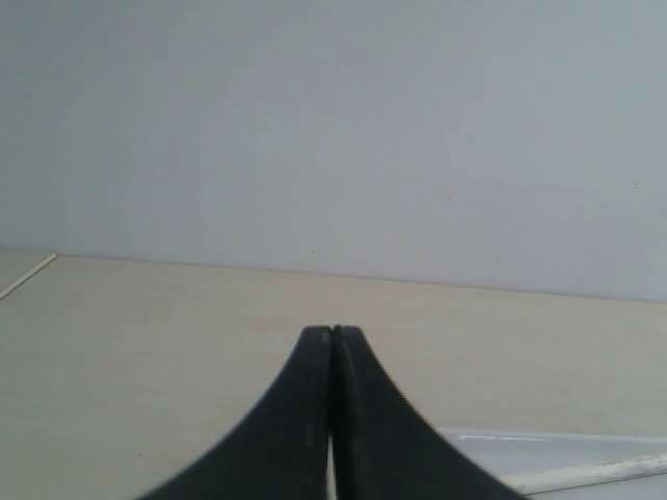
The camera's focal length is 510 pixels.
Of the tray seen at <541, 448> and the spot at <213, 310>, the one farther from the camera is the spot at <213, 310>.
Along the camera's viewing axis, the spot at <251, 242> is 689 mm out.
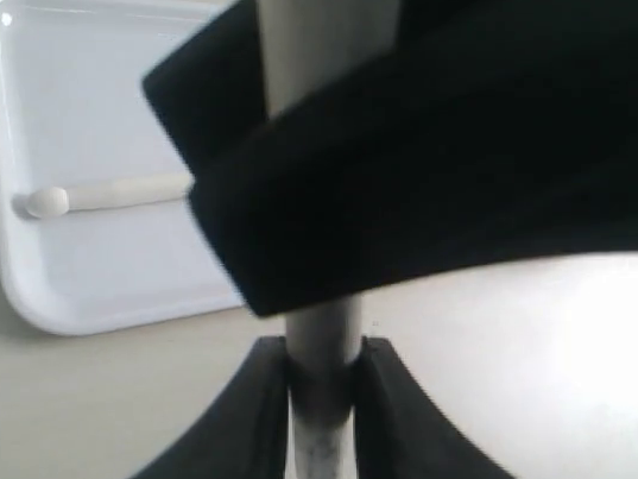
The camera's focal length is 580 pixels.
Of the spot at <109, 149> and the spot at <355, 258>, the one farther from the camera is the spot at <109, 149>.
Along the camera's viewing axis, the spot at <425, 365> is 348 mm out.
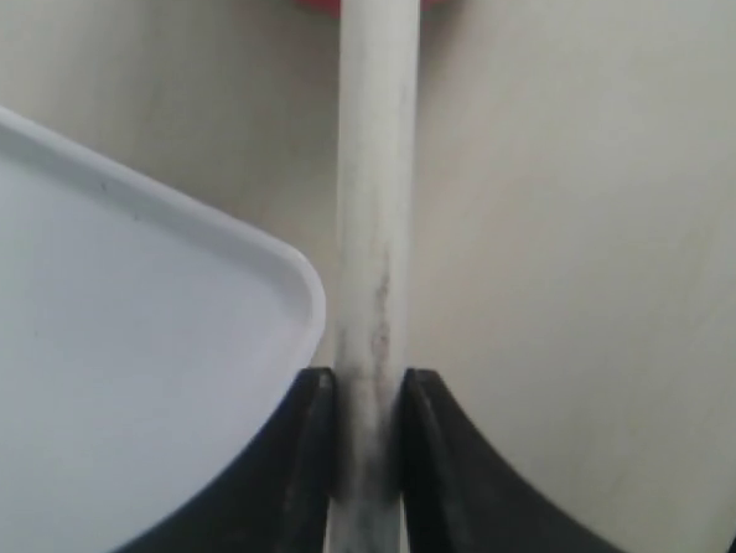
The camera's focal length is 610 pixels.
Along the camera's viewing axis, the spot at <555, 232> is 269 mm out.
